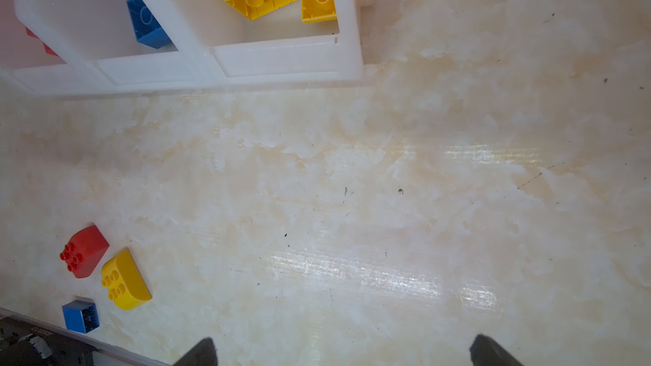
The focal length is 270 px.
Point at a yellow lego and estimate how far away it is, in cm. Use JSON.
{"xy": [123, 282], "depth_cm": 29.9}
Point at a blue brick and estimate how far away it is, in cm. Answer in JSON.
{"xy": [81, 316], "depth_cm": 33.9}
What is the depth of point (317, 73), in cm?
18.2
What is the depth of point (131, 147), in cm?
28.9
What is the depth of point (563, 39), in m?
0.166
